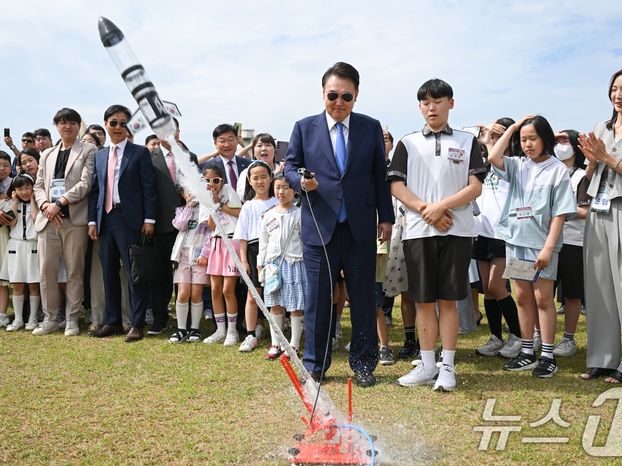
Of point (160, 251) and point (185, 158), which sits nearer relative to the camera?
point (185, 158)

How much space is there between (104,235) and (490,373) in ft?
14.3

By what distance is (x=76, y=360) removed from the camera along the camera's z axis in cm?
511

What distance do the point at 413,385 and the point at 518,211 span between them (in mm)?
1674

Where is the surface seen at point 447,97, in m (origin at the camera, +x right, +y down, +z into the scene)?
(1.03, -1.03, 4.14)

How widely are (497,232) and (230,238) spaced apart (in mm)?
2837

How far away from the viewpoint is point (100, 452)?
3.05m

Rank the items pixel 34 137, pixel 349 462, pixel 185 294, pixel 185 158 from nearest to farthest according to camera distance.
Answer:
pixel 349 462 < pixel 185 158 < pixel 185 294 < pixel 34 137

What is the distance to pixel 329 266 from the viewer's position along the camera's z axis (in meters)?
4.22

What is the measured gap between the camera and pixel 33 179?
724 cm

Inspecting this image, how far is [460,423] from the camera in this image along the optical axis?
3.33 m

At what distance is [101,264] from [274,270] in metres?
2.47

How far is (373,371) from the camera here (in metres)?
4.43

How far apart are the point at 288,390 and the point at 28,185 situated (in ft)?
15.0

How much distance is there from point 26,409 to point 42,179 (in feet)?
11.8

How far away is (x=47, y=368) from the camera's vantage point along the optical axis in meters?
4.85

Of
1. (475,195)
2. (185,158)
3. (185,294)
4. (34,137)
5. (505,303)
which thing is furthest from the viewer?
(34,137)

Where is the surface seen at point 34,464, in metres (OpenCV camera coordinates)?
(-1.47, 1.23, 2.95)

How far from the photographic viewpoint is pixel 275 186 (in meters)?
5.27

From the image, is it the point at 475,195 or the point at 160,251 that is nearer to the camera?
the point at 475,195

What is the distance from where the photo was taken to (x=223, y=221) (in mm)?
6040

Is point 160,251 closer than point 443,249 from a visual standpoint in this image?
No

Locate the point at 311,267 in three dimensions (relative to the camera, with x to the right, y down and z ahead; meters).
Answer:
(0.01, 0.27, 4.32)
